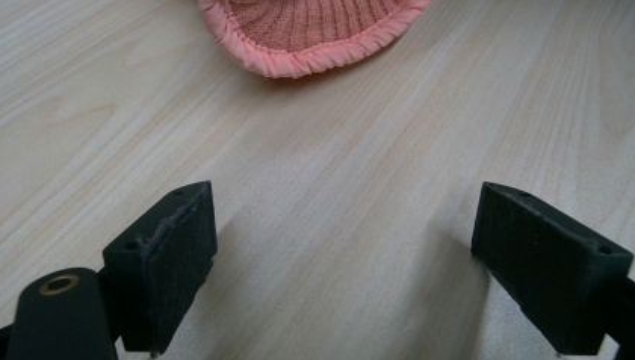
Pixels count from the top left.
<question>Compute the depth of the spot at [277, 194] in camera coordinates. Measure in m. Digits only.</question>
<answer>0.111</answer>
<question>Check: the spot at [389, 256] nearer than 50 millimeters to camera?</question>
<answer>no</answer>
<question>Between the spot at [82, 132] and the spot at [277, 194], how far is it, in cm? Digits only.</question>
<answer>7.9</answer>
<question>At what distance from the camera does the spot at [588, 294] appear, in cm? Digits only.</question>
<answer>5.6</answer>
